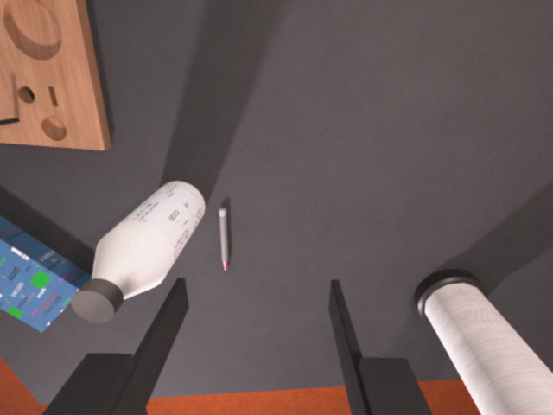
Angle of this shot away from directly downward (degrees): 25
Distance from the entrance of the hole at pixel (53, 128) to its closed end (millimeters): 7
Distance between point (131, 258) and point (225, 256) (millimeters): 165
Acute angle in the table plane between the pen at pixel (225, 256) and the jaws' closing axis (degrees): 88
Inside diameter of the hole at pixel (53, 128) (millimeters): 27
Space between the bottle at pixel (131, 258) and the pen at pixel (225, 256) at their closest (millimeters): 19
